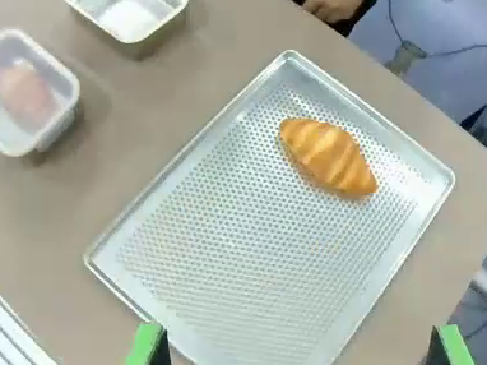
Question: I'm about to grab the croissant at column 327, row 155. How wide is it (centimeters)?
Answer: 8.4 cm.

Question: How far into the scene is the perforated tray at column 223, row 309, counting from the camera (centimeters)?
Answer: 52.8 cm.

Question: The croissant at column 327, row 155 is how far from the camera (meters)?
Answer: 0.559 m.

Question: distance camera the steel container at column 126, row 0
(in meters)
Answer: 0.640 m.

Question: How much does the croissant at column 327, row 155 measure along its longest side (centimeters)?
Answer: 13.7 cm.

